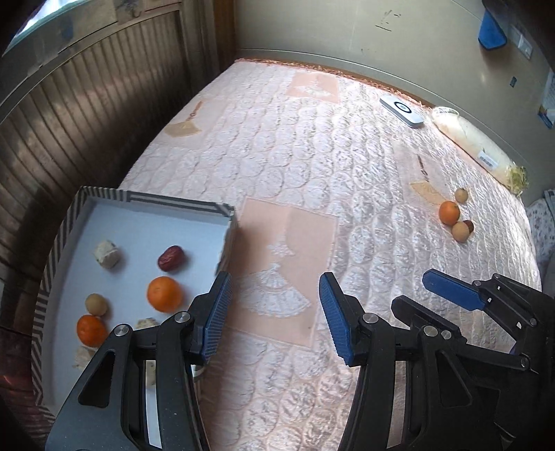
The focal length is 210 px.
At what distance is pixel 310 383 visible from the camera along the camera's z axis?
0.480ft

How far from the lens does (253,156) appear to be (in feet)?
0.857

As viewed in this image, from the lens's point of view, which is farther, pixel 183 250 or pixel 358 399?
pixel 183 250

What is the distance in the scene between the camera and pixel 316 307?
17.9 centimetres

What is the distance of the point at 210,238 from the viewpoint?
204mm

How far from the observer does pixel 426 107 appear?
38.6cm

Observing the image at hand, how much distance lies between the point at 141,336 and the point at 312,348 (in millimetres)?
142

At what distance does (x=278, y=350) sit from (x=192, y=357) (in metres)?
0.117

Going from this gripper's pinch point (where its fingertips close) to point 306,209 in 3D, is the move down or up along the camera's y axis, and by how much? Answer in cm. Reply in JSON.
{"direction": "up", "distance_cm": 5.3}

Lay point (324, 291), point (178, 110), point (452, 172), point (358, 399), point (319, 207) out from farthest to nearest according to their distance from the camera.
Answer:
1. point (178, 110)
2. point (452, 172)
3. point (319, 207)
4. point (324, 291)
5. point (358, 399)

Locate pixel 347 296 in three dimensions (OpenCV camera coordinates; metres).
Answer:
(0.034, 0.033, 0.094)

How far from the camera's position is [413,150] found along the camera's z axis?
29.2 cm

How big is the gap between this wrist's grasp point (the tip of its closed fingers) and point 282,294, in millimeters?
59

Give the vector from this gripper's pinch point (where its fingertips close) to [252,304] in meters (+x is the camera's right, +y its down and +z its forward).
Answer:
(-0.019, 0.033, 0.048)

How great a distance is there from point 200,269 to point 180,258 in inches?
0.84

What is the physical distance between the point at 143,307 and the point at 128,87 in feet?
1.321

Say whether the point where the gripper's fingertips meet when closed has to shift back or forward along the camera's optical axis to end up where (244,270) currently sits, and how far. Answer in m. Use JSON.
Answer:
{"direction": "forward", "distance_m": 0.062}

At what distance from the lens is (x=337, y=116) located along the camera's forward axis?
0.314 meters

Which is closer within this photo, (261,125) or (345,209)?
(345,209)

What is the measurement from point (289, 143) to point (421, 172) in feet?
0.693

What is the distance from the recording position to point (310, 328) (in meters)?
0.170

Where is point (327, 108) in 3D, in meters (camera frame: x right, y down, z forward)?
(0.093, -0.206, 0.324)

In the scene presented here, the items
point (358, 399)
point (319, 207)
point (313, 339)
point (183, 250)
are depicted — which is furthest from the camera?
point (319, 207)

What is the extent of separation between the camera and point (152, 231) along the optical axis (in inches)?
8.08

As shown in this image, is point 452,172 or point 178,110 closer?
point 452,172

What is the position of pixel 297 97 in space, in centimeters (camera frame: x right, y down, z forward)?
(4.2, -23.7, 34.0)

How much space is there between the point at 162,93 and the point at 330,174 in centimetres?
44.1
